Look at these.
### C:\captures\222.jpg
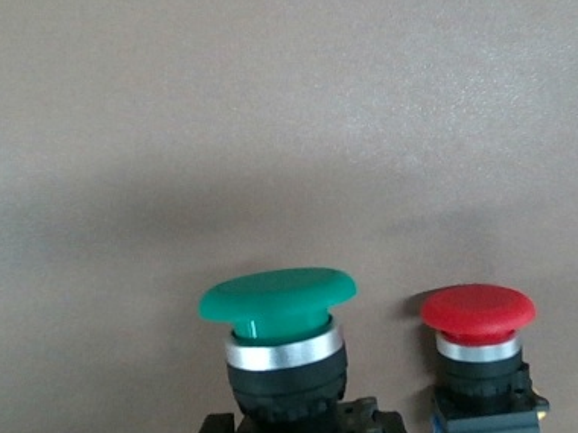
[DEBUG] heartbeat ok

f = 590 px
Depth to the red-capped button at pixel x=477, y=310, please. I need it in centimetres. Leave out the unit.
18.7
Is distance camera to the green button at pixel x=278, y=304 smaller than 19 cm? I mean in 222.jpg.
yes
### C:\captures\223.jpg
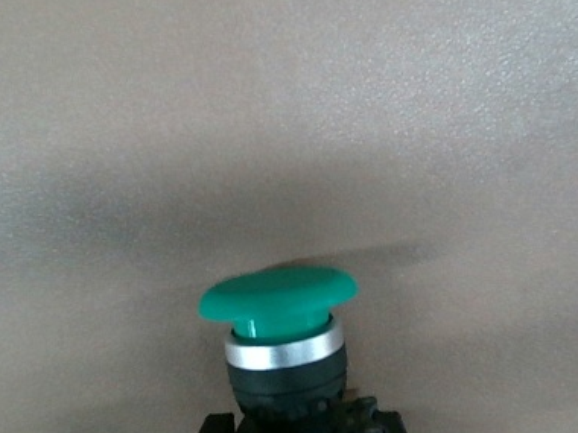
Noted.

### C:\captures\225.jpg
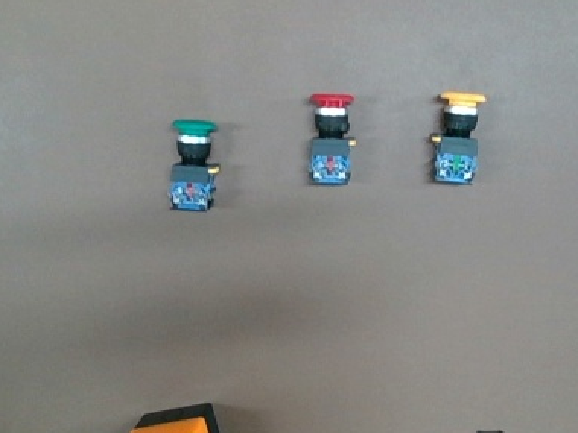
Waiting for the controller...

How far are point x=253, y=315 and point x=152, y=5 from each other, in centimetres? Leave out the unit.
29.3
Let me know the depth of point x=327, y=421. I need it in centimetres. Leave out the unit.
56.9
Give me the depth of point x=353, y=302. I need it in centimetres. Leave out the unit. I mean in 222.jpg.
21.6
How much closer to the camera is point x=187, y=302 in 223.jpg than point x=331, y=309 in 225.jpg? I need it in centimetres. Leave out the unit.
38.6
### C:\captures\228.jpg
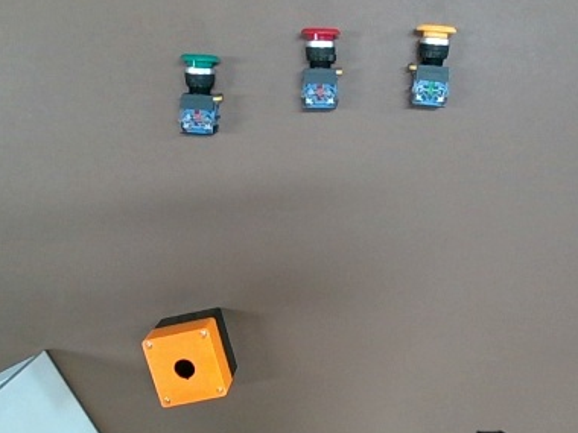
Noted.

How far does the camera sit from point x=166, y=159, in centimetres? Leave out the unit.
63.6
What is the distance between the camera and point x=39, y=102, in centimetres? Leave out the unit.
63.8
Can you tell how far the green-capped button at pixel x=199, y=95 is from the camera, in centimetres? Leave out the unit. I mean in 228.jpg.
59.0
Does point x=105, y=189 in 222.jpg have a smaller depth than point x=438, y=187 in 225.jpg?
yes
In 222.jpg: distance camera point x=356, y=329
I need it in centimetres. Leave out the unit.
21.7
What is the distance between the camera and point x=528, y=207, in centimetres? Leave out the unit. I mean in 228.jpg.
60.6
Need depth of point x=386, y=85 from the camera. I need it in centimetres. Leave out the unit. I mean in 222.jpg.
20.7
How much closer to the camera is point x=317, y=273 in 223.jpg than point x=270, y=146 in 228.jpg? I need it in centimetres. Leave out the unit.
47.6
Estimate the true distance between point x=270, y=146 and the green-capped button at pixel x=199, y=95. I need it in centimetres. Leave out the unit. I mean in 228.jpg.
8.8
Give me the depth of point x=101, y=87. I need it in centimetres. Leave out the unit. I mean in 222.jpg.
21.3
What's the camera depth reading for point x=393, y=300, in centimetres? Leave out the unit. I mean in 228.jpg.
64.2
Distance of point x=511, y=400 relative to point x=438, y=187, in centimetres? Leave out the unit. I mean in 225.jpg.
22.0
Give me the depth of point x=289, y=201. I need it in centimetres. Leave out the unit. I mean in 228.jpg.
63.2
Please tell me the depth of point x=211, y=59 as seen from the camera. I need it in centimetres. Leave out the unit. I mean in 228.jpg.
58.3
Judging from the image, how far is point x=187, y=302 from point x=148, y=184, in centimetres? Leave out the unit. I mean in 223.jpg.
3.4
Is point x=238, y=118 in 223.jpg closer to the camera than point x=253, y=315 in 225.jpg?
yes
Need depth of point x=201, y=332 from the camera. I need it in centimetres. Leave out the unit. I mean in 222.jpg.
22.1
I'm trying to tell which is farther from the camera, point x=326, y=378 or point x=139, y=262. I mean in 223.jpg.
point x=139, y=262
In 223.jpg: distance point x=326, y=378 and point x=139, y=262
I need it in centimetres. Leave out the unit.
6.3
